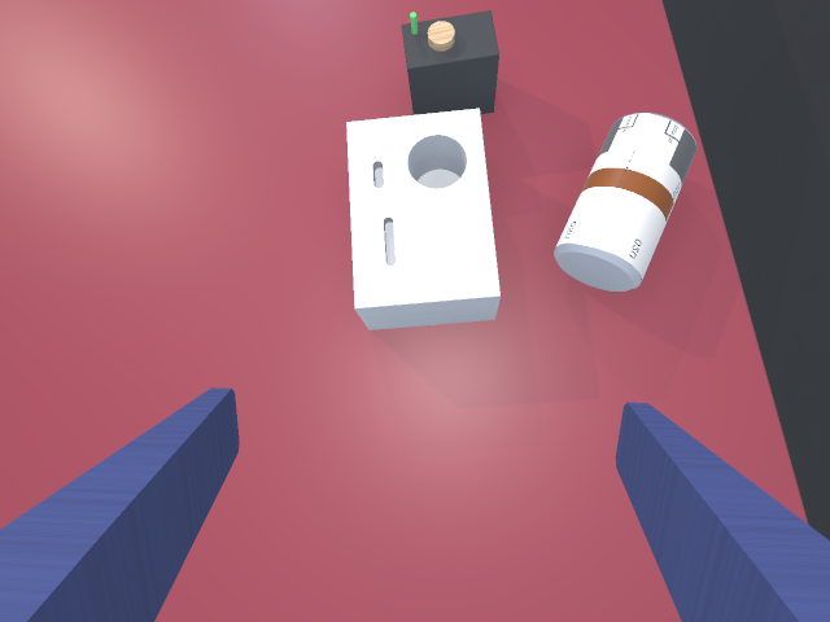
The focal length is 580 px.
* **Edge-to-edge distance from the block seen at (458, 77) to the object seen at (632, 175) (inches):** 3.8
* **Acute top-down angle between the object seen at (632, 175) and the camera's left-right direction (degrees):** 64
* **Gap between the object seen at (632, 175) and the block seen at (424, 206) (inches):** 1.8
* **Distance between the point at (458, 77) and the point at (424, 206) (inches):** 4.7
